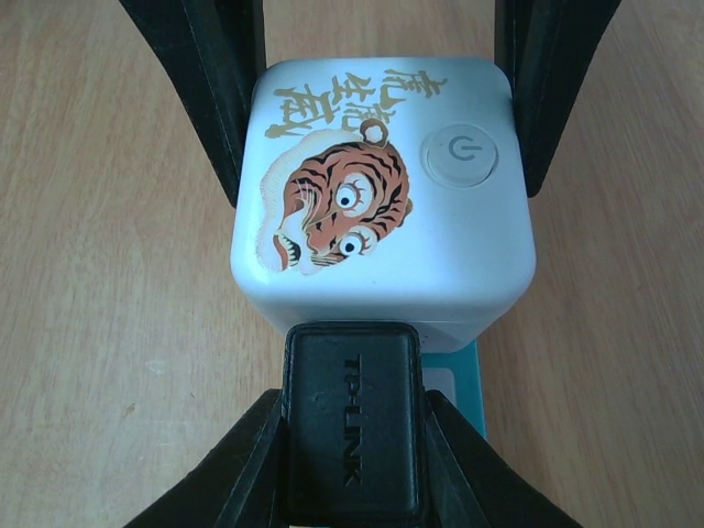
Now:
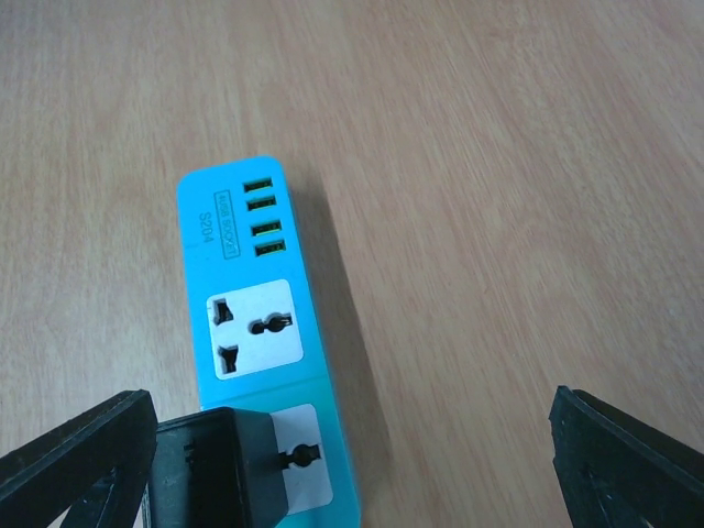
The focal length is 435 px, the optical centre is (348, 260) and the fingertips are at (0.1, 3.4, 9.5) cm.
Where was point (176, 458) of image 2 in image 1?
[333, 372]
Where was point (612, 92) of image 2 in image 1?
out of view
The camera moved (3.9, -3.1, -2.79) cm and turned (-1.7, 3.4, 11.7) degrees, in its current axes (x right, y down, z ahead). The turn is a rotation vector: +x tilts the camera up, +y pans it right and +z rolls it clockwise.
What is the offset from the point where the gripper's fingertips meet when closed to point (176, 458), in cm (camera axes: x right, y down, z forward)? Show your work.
Match in image 1: (333, 372)
Lens distortion: small
Corrected for the turn = (333, 372) rotated by (1.7, -3.4, -11.7) degrees = (329, 362)
Shift in x = 329 - 176 = 153 px
Pixels from centre = 329 - 348 = -19 px
Depth = (focal length * move right - pixels from centre * move ahead) / shift = (435 * 3.9 - (-19) * (-2.79)) / 153 = (1696.5 - 53.01) / 153 = 1643.49 / 153 = 10.7 cm
Right of the camera = (x - centre x) * depth / focal length = (176 - 348) * 10.7 / 435 = -4.2 cm
Down from the camera = (y - centre y) * depth / focal length = (458 - 260) * 10.7 / 435 = 4.9 cm
From the fingertips = (right, down, depth) - fingertips = (-4.2, 4.9, 10.7) - (0.1, 3.4, 9.5) = (-4.3, 1.5, 1.2) cm
Would closing now pinch that exact spot? no
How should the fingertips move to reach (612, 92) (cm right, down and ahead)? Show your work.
Match in image 1: out of view, so can't triangulate
Depth by eye: about 24.2 cm
Right of the camera: about 14.9 cm
Down from the camera: about -9.5 cm
From the fingertips = (right, down, depth) - fingertips = (14.9, -9.5, 24.2) - (0.1, 3.4, 9.5) = (14.8, -12.9, 14.7) cm
Would closing now pinch that exact spot? no
